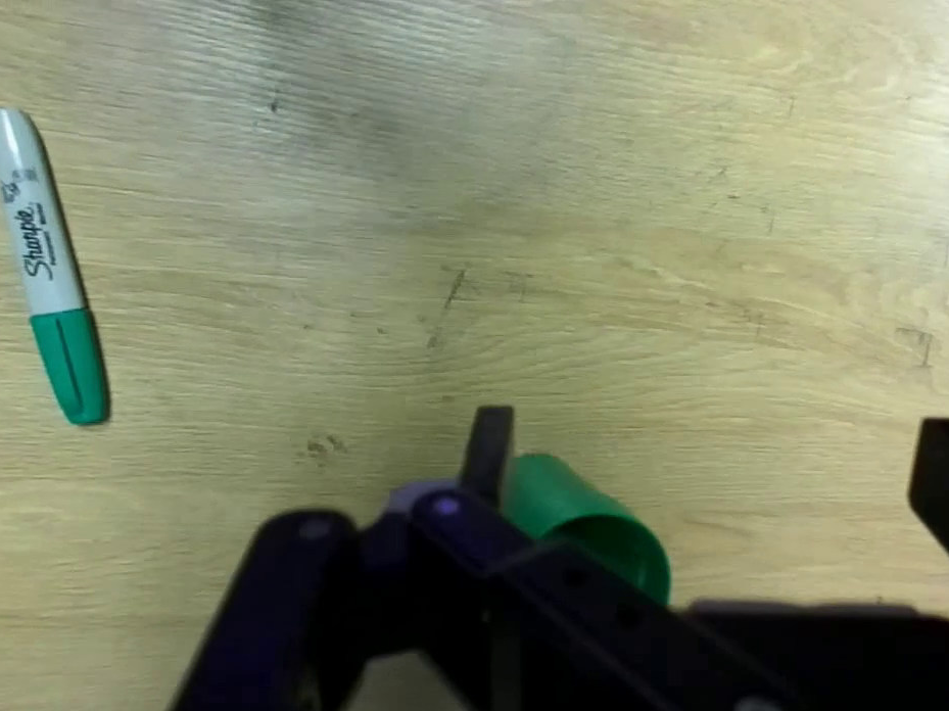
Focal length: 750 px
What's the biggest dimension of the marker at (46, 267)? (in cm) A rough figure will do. Roughly 14 cm.
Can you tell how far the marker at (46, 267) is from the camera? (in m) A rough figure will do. Roughly 0.33 m.
